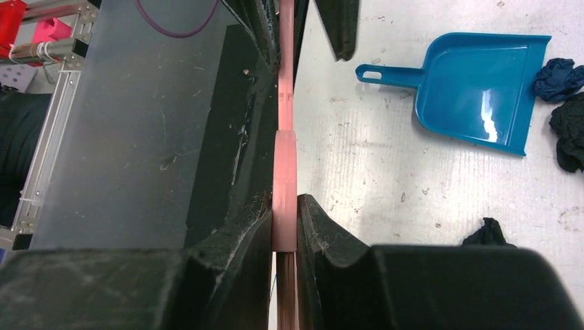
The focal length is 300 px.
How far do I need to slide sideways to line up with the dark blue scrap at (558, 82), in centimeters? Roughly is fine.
26 centimeters right
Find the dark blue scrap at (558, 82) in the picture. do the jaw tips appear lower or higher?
lower
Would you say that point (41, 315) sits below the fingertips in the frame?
yes
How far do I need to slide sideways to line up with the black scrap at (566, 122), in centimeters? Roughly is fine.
25 centimeters right
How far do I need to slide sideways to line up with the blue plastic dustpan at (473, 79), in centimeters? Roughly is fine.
21 centimeters right
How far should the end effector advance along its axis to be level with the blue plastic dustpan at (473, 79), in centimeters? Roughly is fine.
20 centimeters
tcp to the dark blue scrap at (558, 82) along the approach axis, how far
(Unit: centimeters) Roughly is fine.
16 centimeters
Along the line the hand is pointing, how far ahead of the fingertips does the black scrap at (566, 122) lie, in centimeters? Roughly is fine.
12 centimeters
